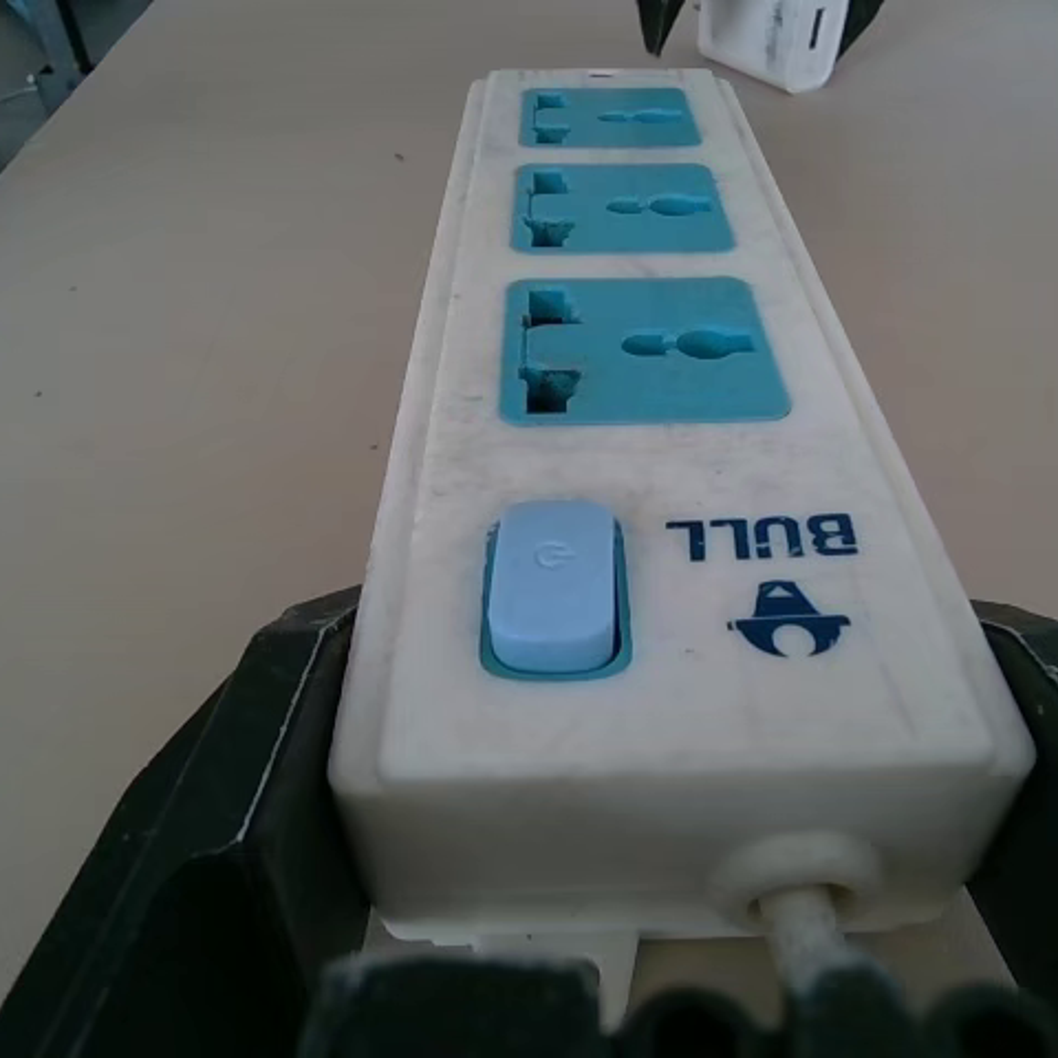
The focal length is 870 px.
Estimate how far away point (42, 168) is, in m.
0.232
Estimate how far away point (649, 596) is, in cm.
7.6
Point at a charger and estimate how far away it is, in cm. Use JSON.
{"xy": [776, 42], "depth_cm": 27.3}
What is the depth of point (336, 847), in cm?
6.8
